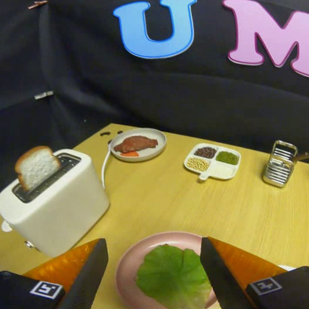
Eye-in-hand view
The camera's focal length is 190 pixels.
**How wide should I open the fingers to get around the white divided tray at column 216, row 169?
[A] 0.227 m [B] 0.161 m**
[B] 0.161 m

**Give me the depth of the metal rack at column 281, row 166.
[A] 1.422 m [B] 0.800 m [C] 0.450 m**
[C] 0.450 m

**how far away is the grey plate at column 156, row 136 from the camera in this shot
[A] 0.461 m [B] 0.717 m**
[B] 0.717 m

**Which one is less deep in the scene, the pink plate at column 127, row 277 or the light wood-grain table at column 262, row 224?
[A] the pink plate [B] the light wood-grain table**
[A] the pink plate

